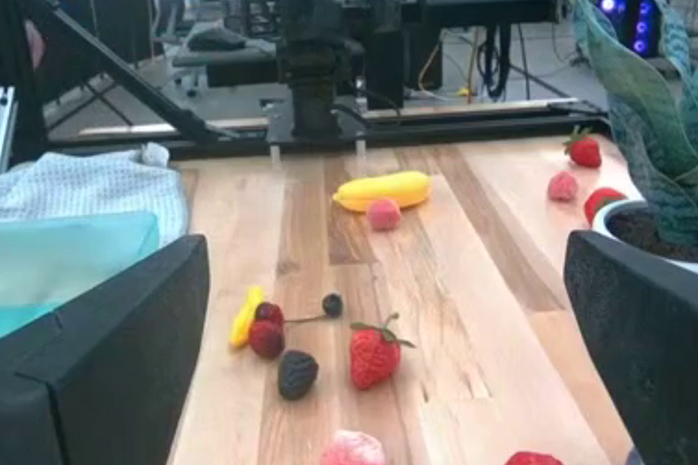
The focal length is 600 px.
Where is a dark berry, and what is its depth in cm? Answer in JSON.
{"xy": [299, 364], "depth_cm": 35.1}
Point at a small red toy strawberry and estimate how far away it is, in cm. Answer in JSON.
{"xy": [376, 343], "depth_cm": 35.5}
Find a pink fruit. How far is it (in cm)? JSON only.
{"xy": [386, 215], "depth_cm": 54.1}
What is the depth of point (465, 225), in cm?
54.8
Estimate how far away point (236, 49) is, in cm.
113.3
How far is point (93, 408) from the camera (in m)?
0.06
